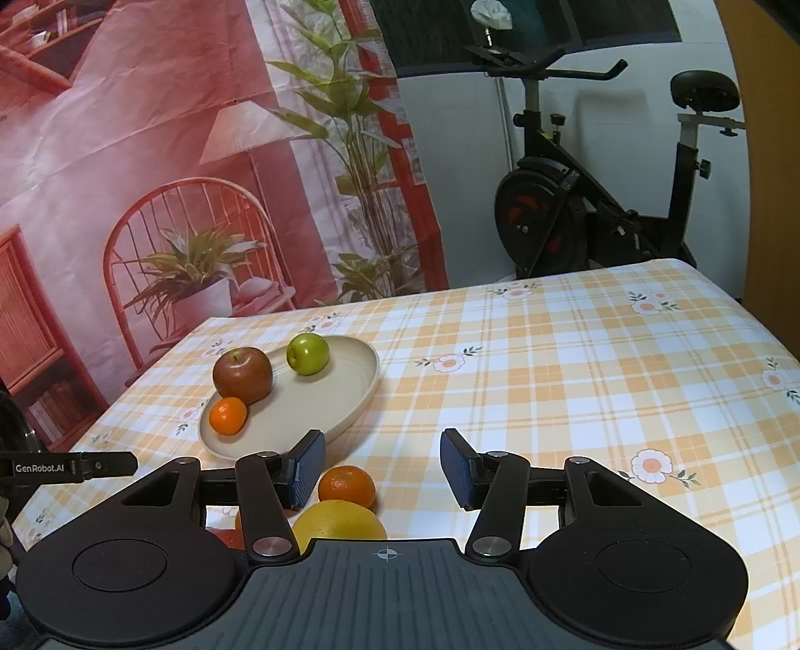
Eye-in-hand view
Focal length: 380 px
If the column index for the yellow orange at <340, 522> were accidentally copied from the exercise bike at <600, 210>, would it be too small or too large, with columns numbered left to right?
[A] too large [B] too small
A
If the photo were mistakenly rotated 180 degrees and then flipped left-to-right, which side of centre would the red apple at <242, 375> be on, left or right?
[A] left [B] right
A
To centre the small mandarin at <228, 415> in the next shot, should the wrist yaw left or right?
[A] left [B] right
A
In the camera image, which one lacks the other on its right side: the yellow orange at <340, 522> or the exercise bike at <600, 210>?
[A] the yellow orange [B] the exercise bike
B
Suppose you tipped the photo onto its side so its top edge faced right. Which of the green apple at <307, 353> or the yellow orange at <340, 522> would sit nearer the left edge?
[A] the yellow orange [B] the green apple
A
